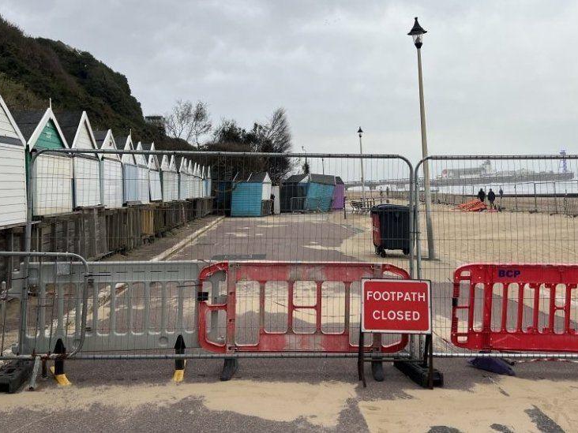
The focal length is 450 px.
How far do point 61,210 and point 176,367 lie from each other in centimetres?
723

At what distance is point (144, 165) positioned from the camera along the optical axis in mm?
17420

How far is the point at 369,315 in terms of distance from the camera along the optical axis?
4660mm

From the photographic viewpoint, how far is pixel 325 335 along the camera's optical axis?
490cm

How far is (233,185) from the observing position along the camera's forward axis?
7.65 m

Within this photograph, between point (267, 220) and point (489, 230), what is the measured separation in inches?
554

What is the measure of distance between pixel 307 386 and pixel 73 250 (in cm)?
839

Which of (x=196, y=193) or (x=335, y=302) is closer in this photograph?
(x=335, y=302)

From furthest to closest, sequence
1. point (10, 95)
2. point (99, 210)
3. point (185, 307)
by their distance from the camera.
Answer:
point (10, 95) → point (99, 210) → point (185, 307)

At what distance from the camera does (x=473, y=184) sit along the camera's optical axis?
22.5 feet

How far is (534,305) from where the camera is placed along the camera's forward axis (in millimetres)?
4896

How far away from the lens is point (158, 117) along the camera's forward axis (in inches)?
3031

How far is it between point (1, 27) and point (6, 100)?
26.1 meters

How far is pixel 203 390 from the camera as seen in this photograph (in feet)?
14.3

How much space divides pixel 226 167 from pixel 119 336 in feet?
9.67

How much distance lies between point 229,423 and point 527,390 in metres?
2.88

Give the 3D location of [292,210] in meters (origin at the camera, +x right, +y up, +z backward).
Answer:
(0.06, 0.09, -7.15)

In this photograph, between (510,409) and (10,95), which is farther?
(10,95)

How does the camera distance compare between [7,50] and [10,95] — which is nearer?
[10,95]

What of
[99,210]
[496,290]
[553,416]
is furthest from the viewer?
[99,210]

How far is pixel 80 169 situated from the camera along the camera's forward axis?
1190 cm

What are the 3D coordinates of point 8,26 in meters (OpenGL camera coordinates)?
(-32.08, 21.75, -51.61)

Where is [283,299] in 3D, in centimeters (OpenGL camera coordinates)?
(-11, -149, -809)
